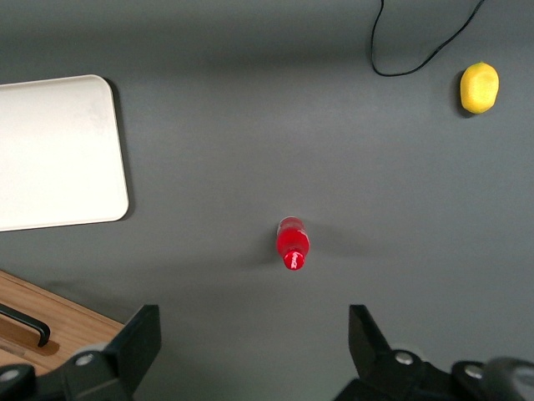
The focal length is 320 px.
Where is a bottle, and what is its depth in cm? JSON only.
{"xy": [292, 237], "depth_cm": 48.1}
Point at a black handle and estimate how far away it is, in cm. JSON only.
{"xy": [6, 311], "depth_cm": 50.6}
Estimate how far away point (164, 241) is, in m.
0.62
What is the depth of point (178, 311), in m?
0.64
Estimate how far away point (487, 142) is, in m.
0.58
